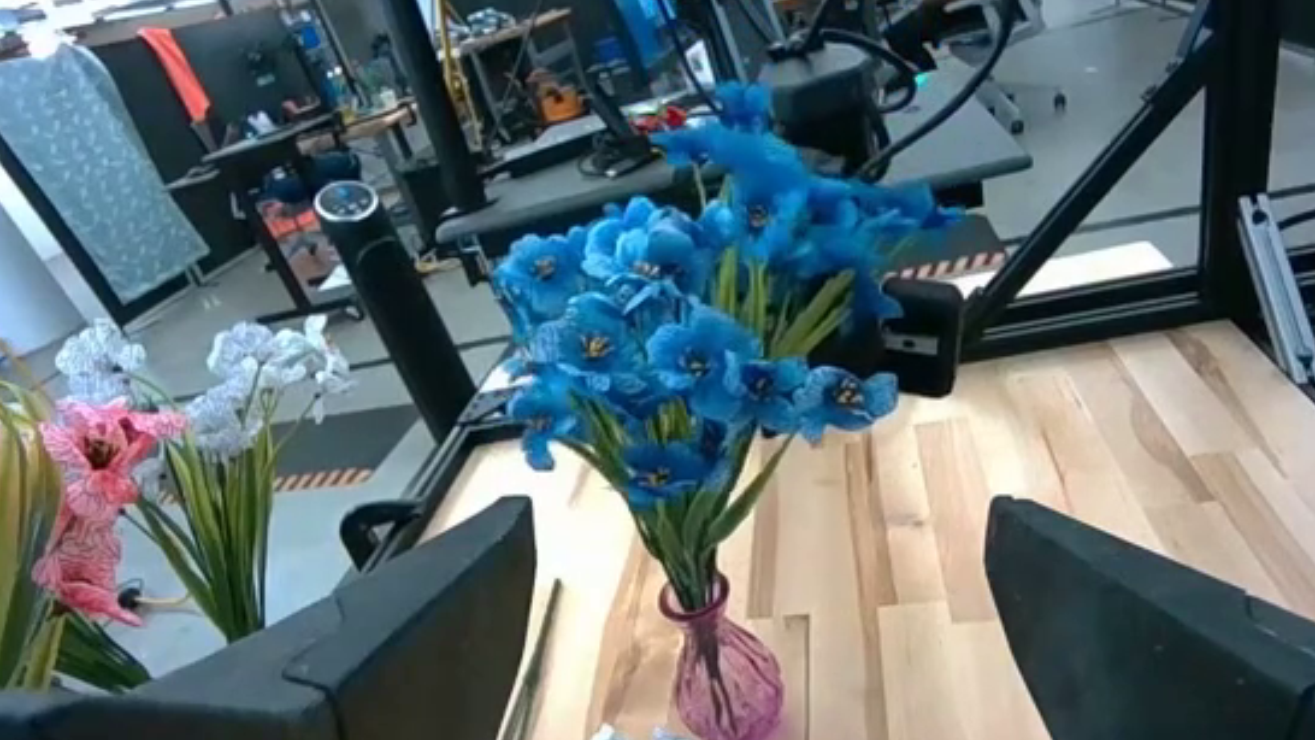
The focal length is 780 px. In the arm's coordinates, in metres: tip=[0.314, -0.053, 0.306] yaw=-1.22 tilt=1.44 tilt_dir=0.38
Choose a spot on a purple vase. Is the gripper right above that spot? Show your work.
Purple vase: pixel (726, 690)
Spot straight below the gripper: below the image
Offset right in the image: about -0.055 m
Offset up in the image: about 0.203 m
Image right, in the arm's axes = (cos(yaw), sin(yaw)) = (cos(-1.22), sin(-1.22)) = (0.344, -0.939)
Image up, in the arm's axes = (-sin(yaw), cos(yaw)) = (0.939, 0.344)
Move = offset right * image right + offset up * image up = -0.055 * (0.344, -0.939) + 0.203 * (0.939, 0.344) = (0.172, 0.121) m
Target = tip + move = (0.314, -0.053) + (0.172, 0.121) = (0.486, 0.068) m
Distance to move = sqrt(0.172^2 + 0.121^2) = 0.210 m
Lined up (within 0.02 m)? 0.210 >= 0.02, so no
